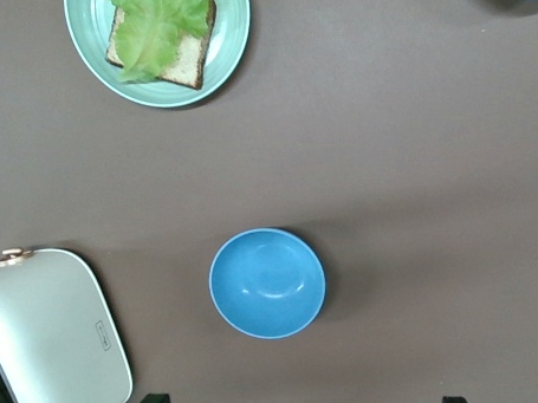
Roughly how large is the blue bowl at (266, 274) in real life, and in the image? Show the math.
Actual span ≈ 13.5 cm
Opposite edges: (209, 283), (324, 283)
Apparent span = 324 - 209 = 115 px
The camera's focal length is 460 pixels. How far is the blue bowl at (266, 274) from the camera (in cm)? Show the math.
Depth = focal length * actual span / apparent span = 460 * 13.5 / 115 = 54.0 cm
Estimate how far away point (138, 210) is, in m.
0.571
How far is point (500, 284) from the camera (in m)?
0.577
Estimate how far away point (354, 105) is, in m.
0.531
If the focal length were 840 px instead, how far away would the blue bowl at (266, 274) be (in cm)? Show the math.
Depth = focal length * actual span / apparent span = 840 * 13.5 / 115 = 98.6 cm
